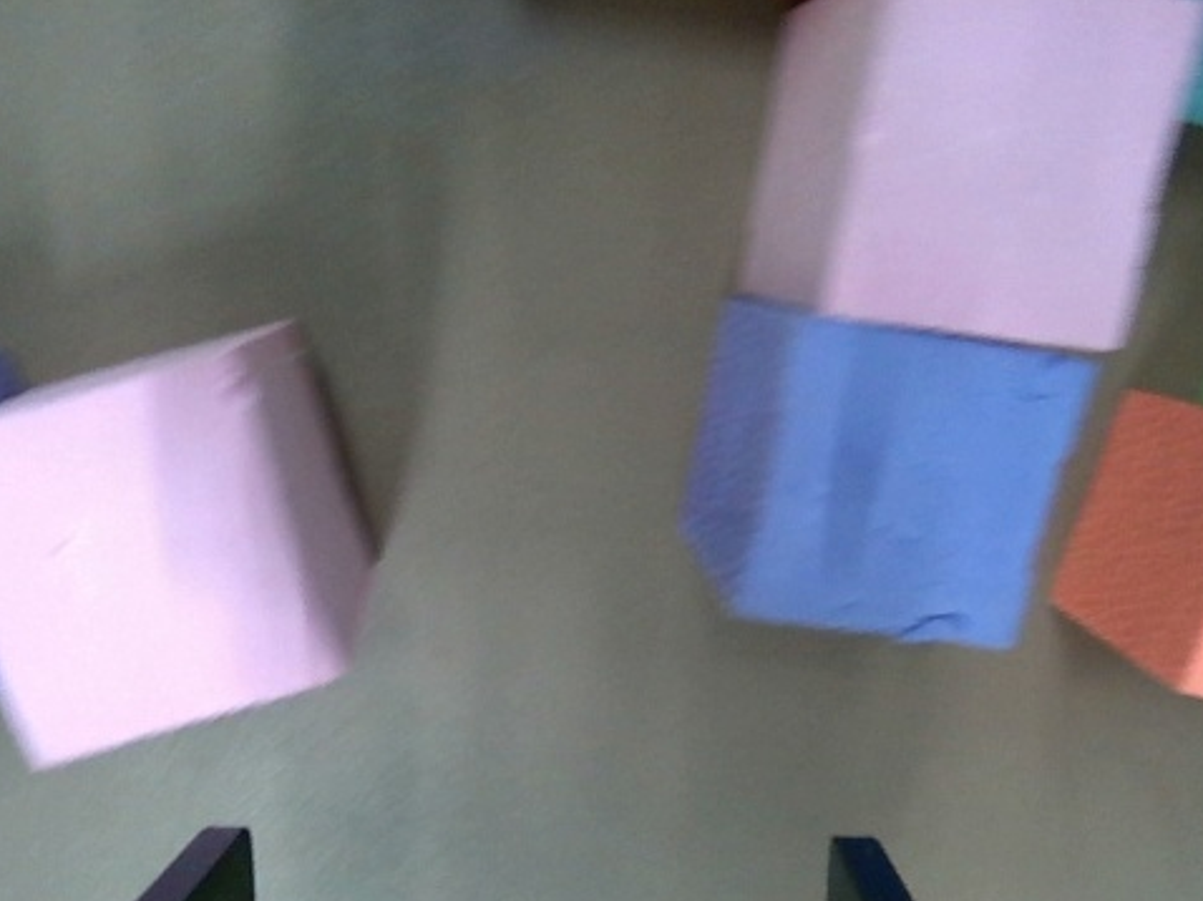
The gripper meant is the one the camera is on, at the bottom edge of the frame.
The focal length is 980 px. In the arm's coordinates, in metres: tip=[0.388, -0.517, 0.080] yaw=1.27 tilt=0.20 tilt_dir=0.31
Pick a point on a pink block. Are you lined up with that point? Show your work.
Pink block: pixel (962, 144)
Spot straight below the gripper: (522, 674)
Gap right in the picture ≈ 0.080 m
Gap up in the picture ≈ 0.121 m
Picture right, in the arm's axes = (cos(yaw), sin(yaw)) = (cos(1.27), sin(1.27)) = (0.296, 0.955)
Picture up, in the arm's axes = (-sin(yaw), cos(yaw)) = (-0.955, 0.296)
Move = gap right * picture right + gap up * picture up = 0.080 * (0.296, 0.955) + 0.121 * (-0.955, 0.296) = (-0.092, 0.112) m
Target = tip + move = (0.388, -0.517) + (-0.092, 0.112) = (0.296, -0.405) m
Distance to move = sqrt((-0.092)^2 + 0.112^2) = 0.145 m
Lined up (within 0.02 m)? 0.145 >= 0.02, so no
